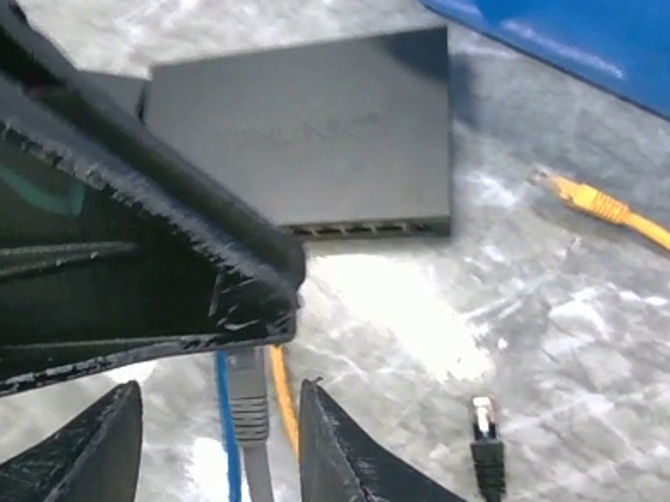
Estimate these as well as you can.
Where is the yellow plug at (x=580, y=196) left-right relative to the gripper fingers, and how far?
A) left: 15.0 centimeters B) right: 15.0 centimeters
B)
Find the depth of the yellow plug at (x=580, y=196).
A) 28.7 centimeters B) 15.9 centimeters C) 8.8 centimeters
A)
